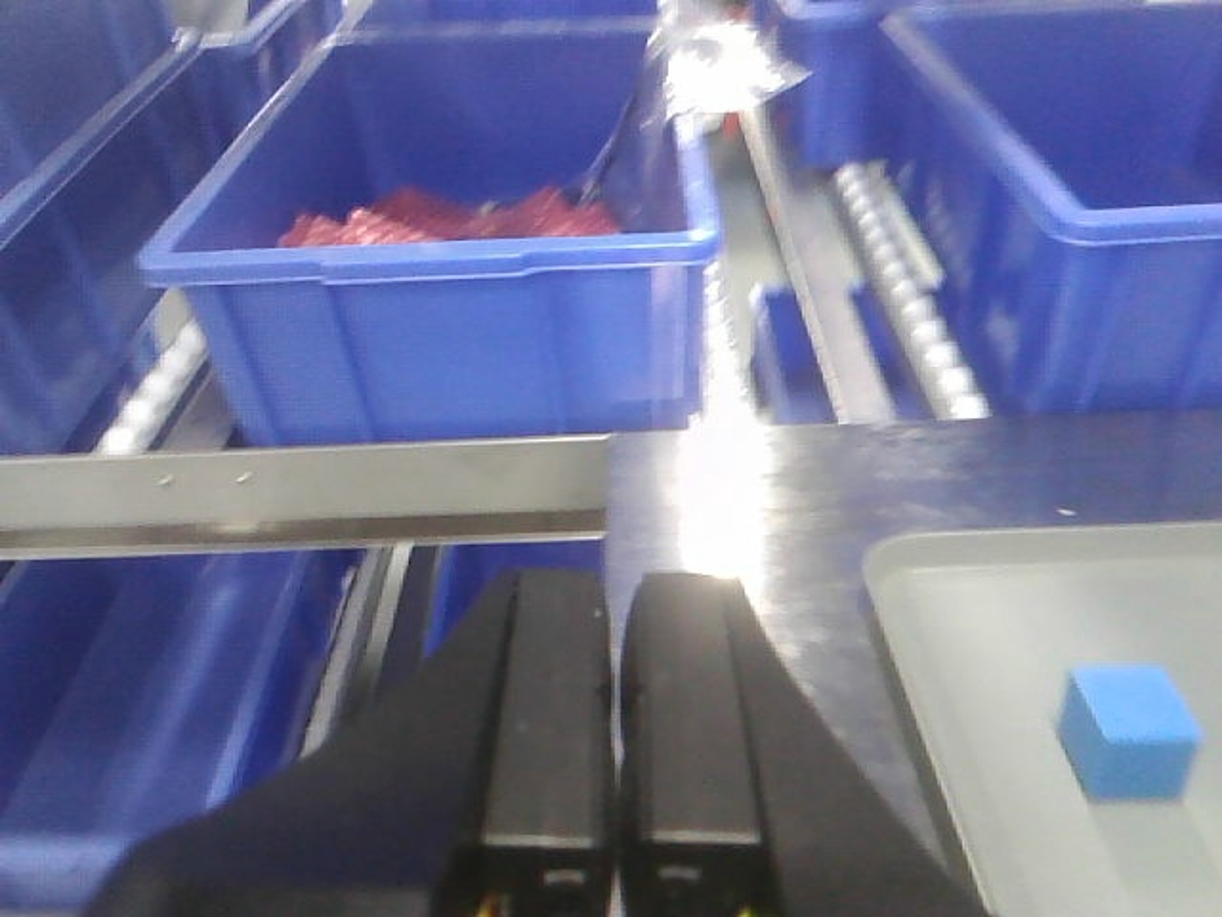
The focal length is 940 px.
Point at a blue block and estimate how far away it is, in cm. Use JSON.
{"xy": [1131, 734], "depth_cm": 35.1}
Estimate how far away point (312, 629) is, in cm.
120.8
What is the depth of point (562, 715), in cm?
9.2
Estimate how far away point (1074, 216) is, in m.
0.548
